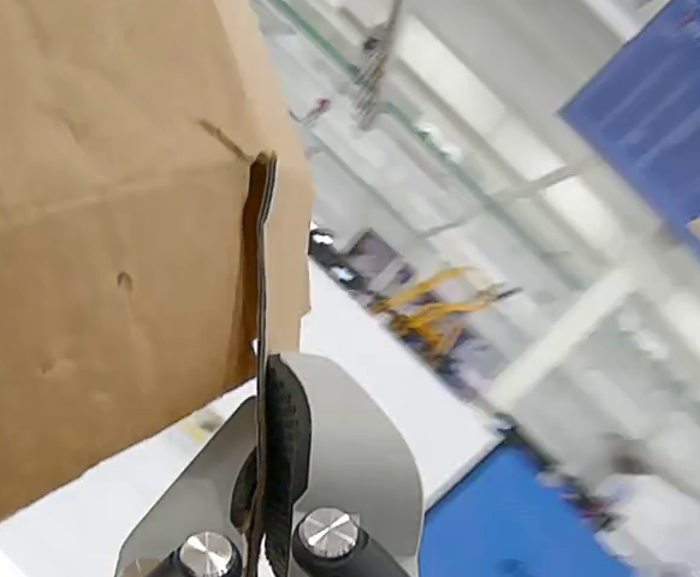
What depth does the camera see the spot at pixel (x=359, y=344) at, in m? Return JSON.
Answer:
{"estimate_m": 2.987}
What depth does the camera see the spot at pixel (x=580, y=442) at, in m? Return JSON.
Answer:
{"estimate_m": 5.382}
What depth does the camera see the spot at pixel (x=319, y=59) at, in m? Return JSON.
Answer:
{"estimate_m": 6.106}
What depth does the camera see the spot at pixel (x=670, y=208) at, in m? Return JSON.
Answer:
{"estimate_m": 3.191}
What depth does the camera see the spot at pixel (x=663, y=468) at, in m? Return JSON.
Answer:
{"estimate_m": 5.306}
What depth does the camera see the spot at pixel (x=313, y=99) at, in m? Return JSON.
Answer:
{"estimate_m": 6.253}
